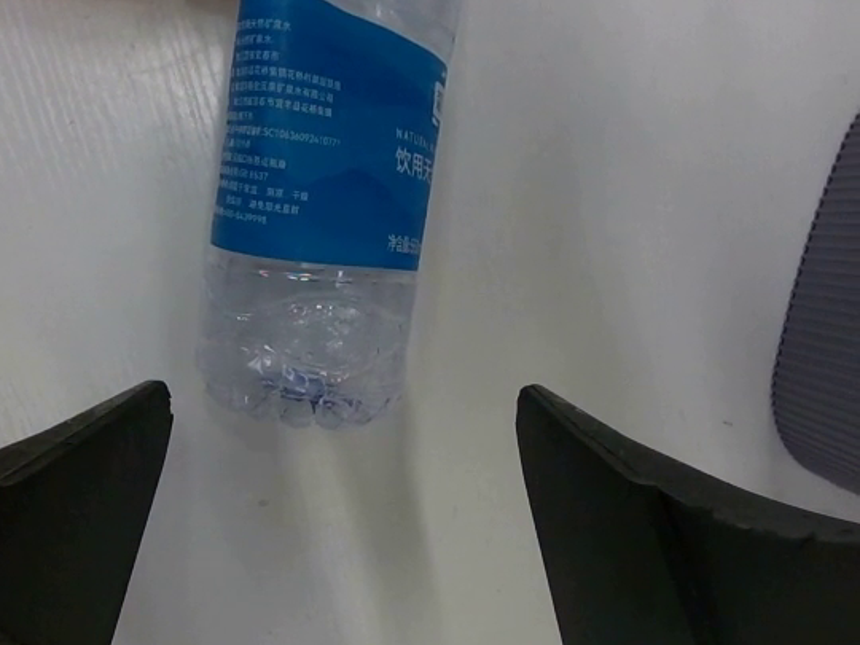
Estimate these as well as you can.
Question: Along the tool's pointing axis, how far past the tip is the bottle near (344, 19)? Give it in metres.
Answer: Roughly 0.072 m ahead of the tips.

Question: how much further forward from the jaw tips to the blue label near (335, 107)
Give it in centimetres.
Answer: The blue label near (335, 107) is 5.6 cm ahead.

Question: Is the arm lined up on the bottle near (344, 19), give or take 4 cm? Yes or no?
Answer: no

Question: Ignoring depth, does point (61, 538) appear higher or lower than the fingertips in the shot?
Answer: In the shot, point (61, 538) appears lower than the fingertips.

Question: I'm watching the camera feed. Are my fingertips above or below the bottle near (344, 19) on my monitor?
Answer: The fingertips appear below the bottle near (344, 19) in the frame.

